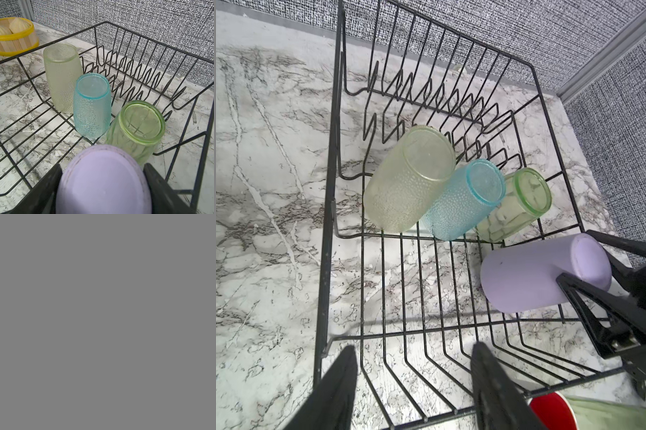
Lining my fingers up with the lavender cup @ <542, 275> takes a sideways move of 5.7 in right.
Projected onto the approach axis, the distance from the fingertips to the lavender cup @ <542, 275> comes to 5.8 in.
